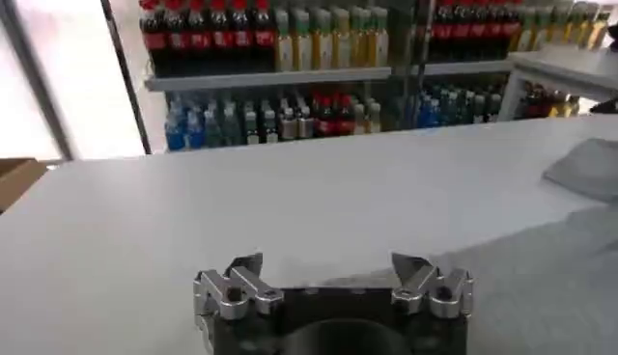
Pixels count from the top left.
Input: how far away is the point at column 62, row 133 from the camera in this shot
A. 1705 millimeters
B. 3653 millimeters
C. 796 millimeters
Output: A
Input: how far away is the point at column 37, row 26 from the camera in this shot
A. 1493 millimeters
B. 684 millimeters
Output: A
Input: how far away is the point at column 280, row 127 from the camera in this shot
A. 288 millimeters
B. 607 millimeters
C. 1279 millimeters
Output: C
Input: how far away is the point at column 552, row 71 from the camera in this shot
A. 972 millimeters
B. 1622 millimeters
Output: A
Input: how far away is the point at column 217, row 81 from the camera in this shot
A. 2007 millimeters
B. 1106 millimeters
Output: B
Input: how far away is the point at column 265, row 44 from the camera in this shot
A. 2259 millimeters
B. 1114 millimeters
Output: B
